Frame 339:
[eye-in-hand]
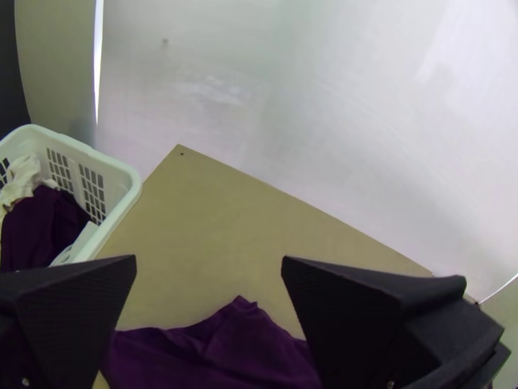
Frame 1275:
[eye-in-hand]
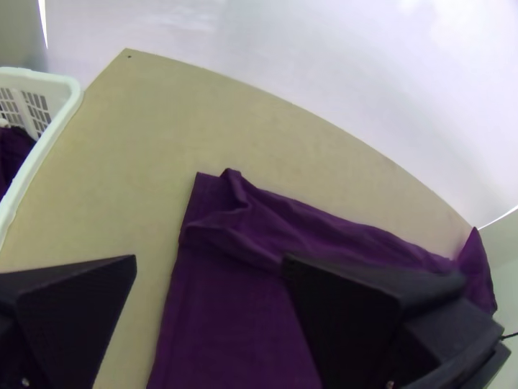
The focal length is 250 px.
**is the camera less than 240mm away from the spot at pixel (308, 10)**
no

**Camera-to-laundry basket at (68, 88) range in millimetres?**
280mm

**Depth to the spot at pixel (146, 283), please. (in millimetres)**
229mm

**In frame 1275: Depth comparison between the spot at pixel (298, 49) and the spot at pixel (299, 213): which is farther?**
the spot at pixel (298, 49)

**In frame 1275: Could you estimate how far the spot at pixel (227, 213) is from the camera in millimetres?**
250mm

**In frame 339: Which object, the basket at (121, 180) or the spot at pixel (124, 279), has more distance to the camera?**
the basket at (121, 180)

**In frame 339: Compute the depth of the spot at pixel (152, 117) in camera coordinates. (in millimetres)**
640mm

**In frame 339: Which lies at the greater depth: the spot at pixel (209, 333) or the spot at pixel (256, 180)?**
the spot at pixel (256, 180)

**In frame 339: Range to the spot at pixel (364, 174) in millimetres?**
594mm

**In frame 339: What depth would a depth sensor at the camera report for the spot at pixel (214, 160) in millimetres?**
528mm

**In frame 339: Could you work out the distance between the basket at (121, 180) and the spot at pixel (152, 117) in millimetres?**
298mm

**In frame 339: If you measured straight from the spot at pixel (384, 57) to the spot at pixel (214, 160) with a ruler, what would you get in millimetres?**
433mm

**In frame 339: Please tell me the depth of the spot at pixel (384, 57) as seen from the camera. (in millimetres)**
405mm

